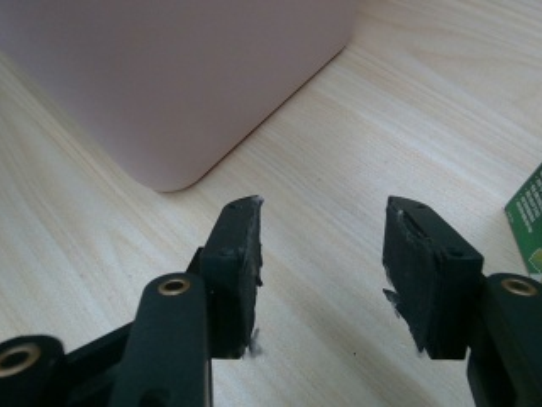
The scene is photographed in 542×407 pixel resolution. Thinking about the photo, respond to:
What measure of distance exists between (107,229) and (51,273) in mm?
30

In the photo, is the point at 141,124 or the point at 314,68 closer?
the point at 141,124

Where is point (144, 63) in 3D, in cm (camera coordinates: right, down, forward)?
(-4.0, -4.5, 12.0)

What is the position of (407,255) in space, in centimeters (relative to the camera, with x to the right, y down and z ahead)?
(3.2, 1.2, 8.5)

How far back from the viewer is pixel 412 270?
8.2cm

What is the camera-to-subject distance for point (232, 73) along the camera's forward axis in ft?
0.493

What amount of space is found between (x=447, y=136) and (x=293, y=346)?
0.116m

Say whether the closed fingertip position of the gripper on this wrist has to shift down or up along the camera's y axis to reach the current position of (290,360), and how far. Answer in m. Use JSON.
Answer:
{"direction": "down", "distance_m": 0.051}

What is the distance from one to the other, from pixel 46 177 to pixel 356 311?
170 mm

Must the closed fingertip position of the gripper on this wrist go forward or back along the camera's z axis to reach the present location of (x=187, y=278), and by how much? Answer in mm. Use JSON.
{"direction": "back", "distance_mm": 39}

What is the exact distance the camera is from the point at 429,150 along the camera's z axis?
0.543ft

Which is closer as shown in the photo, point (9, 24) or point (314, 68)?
point (9, 24)

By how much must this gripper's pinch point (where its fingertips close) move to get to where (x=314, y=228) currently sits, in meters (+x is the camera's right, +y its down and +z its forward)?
(0.004, 0.004, 0.046)

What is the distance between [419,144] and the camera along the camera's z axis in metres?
0.168

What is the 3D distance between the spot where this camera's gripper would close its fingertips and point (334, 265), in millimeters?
43

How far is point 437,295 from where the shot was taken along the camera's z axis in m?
0.071

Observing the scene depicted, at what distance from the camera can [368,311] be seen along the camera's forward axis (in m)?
0.139

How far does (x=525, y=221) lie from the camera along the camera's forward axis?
13.1 cm

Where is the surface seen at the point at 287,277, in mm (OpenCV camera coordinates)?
(7, 30, 150)

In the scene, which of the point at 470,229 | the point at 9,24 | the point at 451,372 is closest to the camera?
the point at 9,24

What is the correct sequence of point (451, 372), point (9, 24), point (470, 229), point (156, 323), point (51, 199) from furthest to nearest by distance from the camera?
1. point (51, 199)
2. point (470, 229)
3. point (451, 372)
4. point (9, 24)
5. point (156, 323)

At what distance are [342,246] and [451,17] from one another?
15.1 cm

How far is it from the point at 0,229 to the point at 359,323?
177 mm

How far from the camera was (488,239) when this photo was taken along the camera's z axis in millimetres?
142

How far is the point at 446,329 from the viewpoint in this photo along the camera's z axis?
7.3 cm

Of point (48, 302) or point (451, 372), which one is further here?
point (48, 302)
